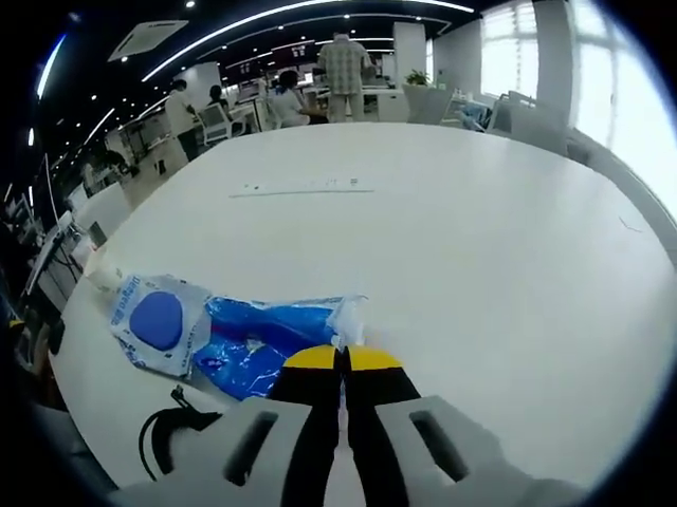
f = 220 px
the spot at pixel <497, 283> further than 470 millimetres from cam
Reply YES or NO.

NO

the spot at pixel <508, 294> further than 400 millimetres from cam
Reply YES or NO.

NO

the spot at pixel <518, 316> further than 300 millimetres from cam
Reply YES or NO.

NO

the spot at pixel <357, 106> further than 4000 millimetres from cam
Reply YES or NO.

NO

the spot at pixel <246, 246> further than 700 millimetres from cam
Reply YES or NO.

NO

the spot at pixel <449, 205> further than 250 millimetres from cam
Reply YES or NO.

YES

